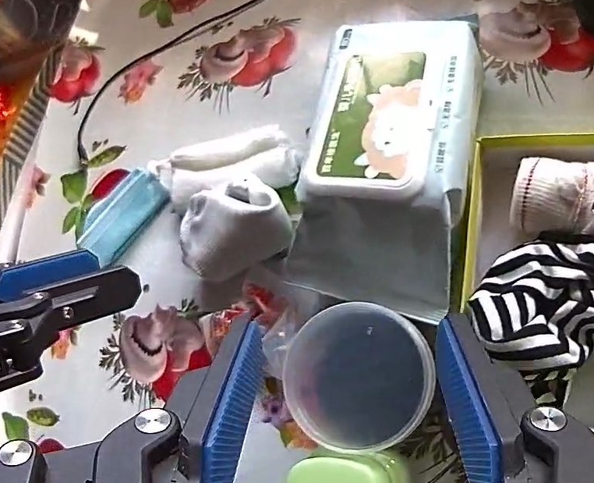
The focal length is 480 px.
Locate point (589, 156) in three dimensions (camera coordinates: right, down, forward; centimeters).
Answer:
(15.7, -4.4, 22.0)

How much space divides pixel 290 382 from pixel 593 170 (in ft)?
0.595

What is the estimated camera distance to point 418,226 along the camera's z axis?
0.225 m

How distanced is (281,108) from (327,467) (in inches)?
10.15

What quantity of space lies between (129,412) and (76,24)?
0.414 metres

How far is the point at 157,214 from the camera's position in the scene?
0.382m

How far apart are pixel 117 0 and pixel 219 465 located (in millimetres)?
554

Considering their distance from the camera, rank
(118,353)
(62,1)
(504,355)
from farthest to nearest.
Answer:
(62,1) → (118,353) → (504,355)

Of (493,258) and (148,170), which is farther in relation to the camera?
(148,170)

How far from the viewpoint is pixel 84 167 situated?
451 mm

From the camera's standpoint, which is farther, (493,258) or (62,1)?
(62,1)

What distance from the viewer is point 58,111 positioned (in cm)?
47.3

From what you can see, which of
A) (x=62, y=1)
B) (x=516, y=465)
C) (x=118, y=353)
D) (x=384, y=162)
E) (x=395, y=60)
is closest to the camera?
(x=516, y=465)

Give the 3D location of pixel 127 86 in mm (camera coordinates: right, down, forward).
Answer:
(-181, -159, 463)

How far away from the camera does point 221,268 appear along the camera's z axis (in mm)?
294

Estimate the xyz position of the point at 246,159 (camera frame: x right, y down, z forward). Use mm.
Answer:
(-35, -56, 327)

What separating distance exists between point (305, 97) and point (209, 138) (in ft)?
0.286

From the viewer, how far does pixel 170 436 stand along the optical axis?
0.267 ft

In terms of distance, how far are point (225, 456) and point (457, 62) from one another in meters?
0.228

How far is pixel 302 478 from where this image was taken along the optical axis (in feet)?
0.671

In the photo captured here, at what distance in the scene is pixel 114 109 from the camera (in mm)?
459

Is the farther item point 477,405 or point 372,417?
point 372,417

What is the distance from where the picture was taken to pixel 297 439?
27.4 cm
